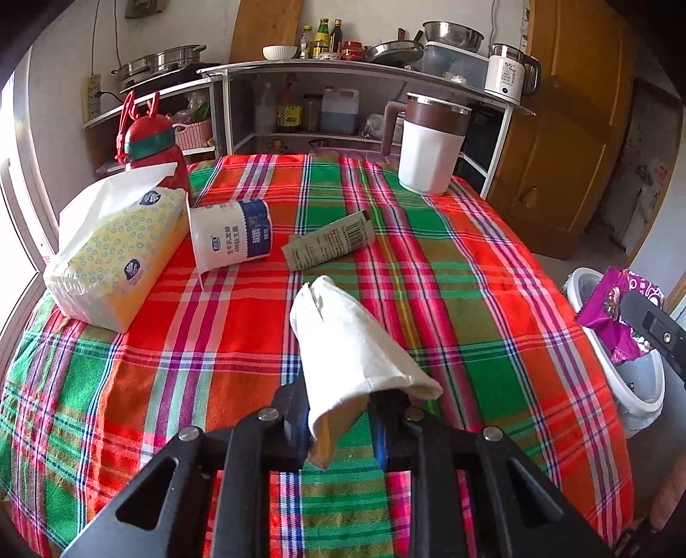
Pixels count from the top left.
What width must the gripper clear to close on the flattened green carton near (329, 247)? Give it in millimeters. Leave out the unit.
27
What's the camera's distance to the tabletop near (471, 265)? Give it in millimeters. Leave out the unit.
222
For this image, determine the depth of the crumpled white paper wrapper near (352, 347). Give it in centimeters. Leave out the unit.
9.2
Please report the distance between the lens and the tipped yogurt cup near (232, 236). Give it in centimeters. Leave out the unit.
16.8
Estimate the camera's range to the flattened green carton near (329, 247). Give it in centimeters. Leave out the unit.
20.4
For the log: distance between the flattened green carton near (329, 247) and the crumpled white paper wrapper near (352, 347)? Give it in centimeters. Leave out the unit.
12.6
